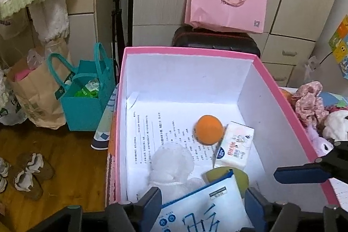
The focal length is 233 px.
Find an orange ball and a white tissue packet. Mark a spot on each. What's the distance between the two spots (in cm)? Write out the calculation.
Orange ball: pixel (209, 129), depth ≈ 33.2 cm
White tissue packet: pixel (235, 145), depth ≈ 33.2 cm
Difference in the image plane ≈ 4.4 cm
Depth difference = 33.2 - 33.2 = 0.0 cm
Total distance = √(difference in the image plane² + depth difference²) = √(4.4² + 0.0²) = 4.4 cm
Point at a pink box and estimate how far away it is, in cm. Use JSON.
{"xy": [288, 107], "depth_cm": 27.8}
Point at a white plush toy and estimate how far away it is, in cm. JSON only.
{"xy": [342, 126], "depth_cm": 35.5}
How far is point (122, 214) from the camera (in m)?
0.092
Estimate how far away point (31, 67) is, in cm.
76.3
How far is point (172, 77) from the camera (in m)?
0.351
